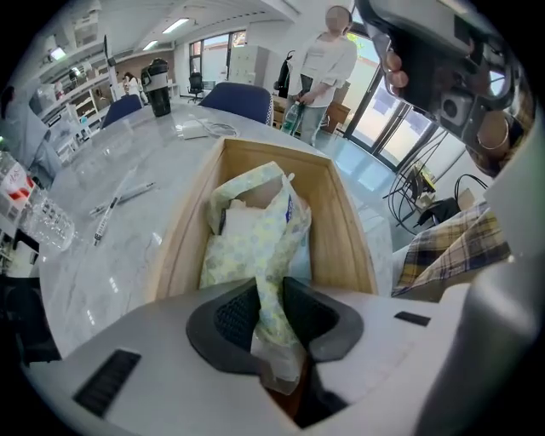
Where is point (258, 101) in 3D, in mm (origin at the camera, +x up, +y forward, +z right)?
(379, 342, -43)

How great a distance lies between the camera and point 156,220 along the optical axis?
128 mm

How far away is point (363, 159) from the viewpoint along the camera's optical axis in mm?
2368

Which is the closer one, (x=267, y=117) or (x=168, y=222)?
(x=168, y=222)

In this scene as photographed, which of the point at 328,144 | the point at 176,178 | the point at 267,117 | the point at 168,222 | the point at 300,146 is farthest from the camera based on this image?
the point at 328,144

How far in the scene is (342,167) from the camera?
6.413 feet

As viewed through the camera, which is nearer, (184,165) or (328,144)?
(184,165)

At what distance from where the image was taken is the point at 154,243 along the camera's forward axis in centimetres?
11.5

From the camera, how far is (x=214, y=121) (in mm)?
302

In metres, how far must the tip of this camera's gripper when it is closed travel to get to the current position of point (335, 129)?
3.708

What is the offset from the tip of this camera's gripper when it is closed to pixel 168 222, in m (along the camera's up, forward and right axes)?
(0.045, 0.022, -0.133)

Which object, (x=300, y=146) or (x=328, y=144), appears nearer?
(x=300, y=146)

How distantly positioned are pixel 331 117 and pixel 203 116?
313.3 centimetres

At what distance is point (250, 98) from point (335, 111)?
2980 mm

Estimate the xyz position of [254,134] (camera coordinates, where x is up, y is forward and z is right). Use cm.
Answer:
(20.5, 28.8, -4.3)

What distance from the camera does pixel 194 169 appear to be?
0.612 ft

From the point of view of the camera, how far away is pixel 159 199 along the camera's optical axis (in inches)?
5.68

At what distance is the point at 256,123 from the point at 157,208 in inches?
13.39

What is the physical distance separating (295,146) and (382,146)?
3.707m

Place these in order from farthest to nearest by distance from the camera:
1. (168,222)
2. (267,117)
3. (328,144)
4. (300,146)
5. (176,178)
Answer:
(328,144), (267,117), (300,146), (176,178), (168,222)

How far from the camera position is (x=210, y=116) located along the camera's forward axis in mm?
324

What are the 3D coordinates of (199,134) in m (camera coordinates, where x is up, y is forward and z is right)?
(0.177, 0.231, -0.156)

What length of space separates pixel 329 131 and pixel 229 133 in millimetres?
3317

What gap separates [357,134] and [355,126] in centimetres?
24.2

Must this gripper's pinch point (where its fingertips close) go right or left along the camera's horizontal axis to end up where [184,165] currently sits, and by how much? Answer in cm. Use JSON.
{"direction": "left", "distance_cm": 15.6}

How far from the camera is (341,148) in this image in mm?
2382
